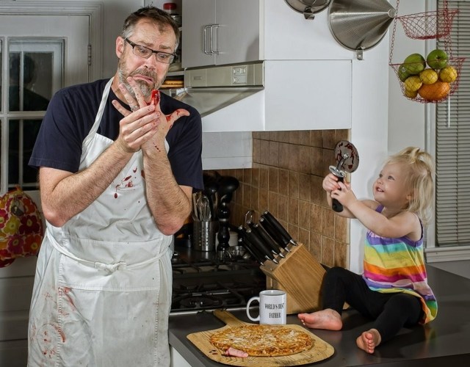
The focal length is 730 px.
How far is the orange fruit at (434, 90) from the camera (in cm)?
213.5
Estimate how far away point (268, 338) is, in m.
1.986
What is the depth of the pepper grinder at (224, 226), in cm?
317.6
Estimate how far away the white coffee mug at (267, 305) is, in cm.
218.0
